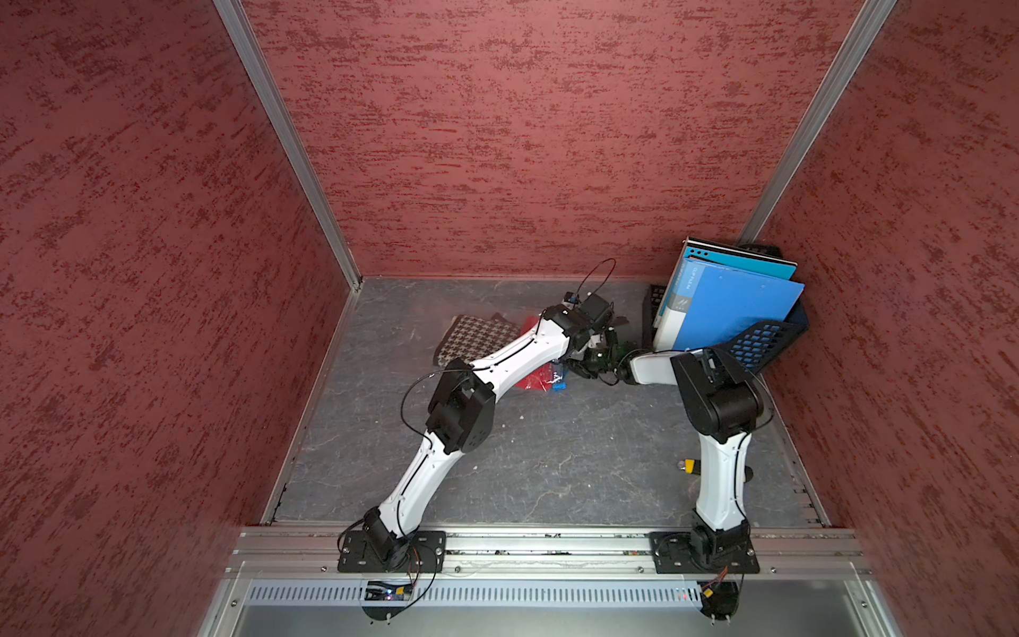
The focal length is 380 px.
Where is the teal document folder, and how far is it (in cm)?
(694, 250), 87.6 cm
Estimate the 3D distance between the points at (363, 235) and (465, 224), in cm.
31.3
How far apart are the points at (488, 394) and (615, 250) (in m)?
0.764
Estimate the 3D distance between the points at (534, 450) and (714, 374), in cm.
44.1
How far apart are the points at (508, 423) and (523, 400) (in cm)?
7.3
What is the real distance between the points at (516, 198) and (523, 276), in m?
0.298
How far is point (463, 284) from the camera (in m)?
1.223
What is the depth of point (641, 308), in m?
1.162
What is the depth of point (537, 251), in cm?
117.2
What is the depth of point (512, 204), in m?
1.042
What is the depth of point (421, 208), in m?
1.060
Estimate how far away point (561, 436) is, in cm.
91.0
